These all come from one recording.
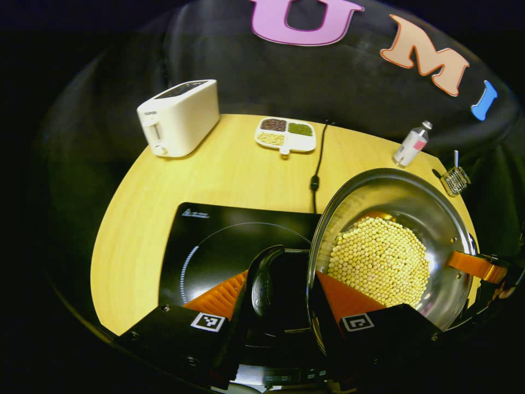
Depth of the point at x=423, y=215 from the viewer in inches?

6.5 inches

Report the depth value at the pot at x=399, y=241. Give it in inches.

6.8 inches

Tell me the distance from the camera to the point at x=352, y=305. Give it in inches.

2.8 inches

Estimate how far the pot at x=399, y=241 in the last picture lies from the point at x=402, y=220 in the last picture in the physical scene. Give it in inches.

1.4 inches

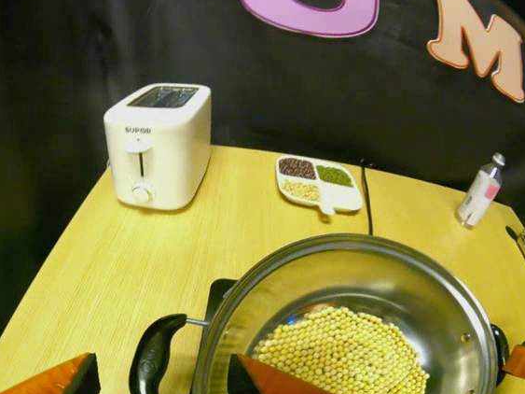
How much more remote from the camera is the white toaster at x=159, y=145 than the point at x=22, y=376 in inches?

7.6 inches

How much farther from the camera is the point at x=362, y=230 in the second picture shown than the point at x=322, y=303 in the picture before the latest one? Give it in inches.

14.8 inches

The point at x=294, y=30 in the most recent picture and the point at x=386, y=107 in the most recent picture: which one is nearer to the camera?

the point at x=294, y=30 in the most recent picture

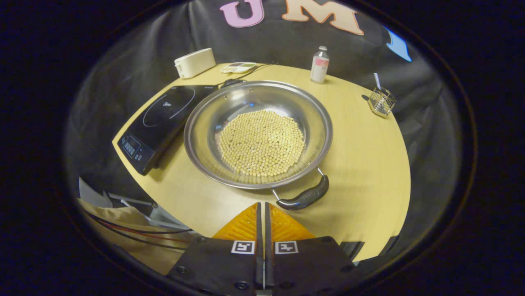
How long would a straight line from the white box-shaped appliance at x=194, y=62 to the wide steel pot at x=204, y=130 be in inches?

21.7 inches

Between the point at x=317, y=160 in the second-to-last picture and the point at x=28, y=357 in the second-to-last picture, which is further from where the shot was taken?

the point at x=317, y=160 in the second-to-last picture

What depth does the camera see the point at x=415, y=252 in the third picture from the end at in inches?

6.3 inches

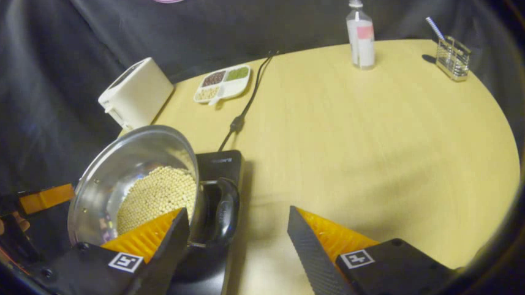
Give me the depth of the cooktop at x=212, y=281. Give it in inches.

6.6 inches

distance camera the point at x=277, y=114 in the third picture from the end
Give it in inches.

22.3 inches

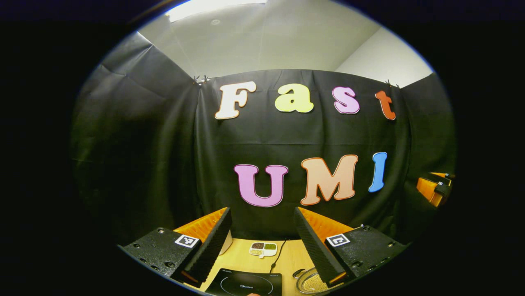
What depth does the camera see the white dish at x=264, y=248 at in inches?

21.8 inches

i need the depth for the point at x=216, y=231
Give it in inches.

3.8 inches

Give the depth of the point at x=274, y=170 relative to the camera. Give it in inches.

27.6 inches

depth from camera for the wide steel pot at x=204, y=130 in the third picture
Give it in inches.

9.5 inches

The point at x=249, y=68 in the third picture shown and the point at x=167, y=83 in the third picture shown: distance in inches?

20.0 inches

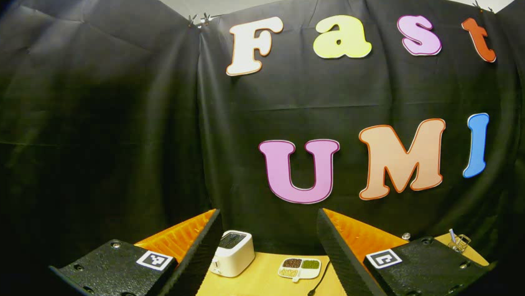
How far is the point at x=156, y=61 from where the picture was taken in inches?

27.1 inches

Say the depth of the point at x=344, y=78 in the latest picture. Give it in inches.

26.2 inches

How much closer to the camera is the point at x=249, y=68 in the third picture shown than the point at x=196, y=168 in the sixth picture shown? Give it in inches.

14.8 inches

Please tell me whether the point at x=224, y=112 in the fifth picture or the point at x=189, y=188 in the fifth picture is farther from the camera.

the point at x=224, y=112 in the fifth picture

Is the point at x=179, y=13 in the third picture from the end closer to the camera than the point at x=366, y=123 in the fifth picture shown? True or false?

true

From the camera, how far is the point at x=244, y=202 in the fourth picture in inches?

11.3 inches

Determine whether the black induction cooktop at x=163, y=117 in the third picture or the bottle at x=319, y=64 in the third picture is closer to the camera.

the black induction cooktop

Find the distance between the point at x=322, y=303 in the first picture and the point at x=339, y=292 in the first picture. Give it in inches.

0.7 inches

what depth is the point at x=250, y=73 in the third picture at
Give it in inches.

19.9 inches

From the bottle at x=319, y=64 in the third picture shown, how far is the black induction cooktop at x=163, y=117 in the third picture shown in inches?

21.5 inches

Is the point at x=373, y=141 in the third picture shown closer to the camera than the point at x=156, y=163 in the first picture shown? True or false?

true

